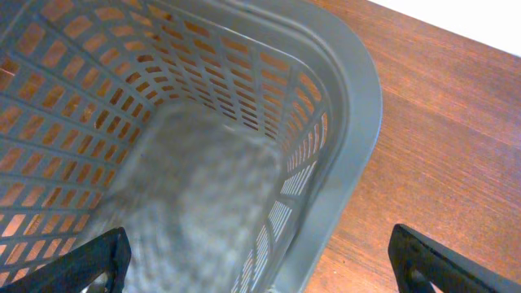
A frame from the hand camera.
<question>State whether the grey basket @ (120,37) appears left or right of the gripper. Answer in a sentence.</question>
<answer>In this image, the grey basket @ (120,37) sits on the gripper's left.</answer>
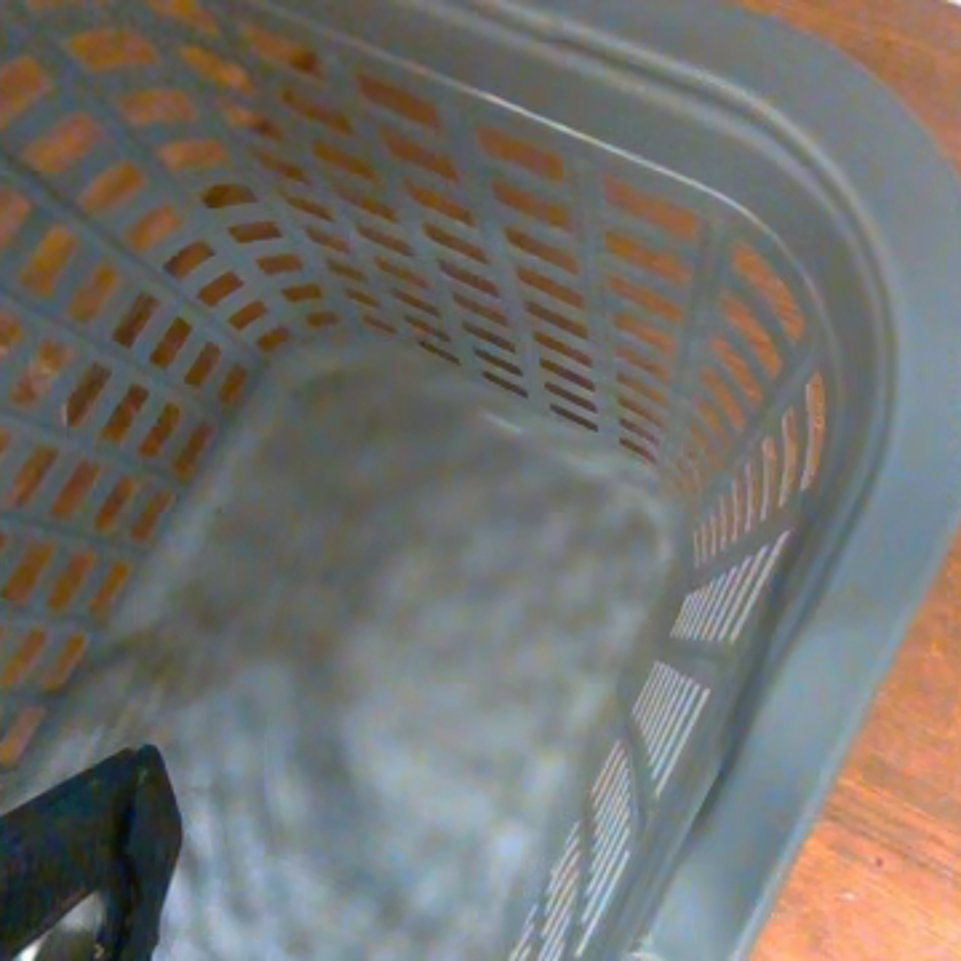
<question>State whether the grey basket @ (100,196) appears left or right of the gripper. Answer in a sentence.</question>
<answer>In this image, the grey basket @ (100,196) sits on the gripper's left.</answer>
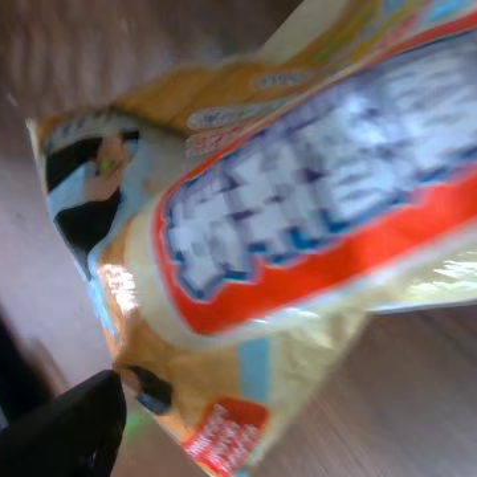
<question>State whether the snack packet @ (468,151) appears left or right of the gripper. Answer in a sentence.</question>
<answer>In this image, the snack packet @ (468,151) sits on the gripper's right.</answer>
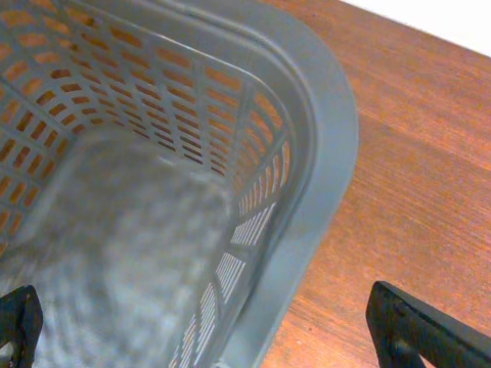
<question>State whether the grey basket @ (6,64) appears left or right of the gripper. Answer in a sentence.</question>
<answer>In this image, the grey basket @ (6,64) sits on the gripper's left.</answer>
